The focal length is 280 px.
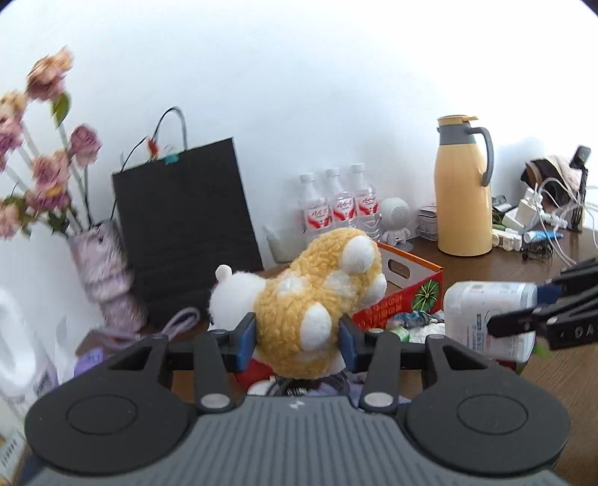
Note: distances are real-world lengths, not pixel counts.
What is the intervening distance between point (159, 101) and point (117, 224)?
28.5 cm

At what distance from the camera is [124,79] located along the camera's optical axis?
1.505 ft

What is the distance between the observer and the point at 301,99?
1.898 feet

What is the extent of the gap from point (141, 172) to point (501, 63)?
127.2cm

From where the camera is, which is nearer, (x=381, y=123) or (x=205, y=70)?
(x=205, y=70)

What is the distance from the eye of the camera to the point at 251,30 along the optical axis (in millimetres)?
503

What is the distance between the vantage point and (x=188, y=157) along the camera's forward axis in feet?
1.51

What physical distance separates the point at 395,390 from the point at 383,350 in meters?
0.03

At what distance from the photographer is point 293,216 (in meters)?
0.64

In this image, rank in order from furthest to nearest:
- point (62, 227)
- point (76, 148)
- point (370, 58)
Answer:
point (370, 58) > point (62, 227) > point (76, 148)

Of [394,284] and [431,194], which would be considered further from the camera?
[431,194]

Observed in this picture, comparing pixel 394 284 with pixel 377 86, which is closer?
pixel 394 284

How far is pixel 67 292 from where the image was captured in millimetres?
522

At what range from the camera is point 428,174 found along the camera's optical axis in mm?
710

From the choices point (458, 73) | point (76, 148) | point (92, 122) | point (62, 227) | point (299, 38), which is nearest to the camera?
point (76, 148)

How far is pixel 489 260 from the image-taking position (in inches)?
19.67

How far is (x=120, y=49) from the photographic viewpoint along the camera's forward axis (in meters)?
0.43

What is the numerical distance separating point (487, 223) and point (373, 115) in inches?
14.99

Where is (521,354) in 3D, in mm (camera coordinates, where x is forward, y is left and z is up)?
(156, -178, -82)

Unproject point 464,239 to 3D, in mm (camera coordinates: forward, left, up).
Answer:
(533, -366, 24)

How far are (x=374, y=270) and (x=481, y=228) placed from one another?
51.8 cm

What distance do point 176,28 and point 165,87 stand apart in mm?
165

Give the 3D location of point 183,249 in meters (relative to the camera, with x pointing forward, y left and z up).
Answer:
(0.492, 0.212, 0.002)
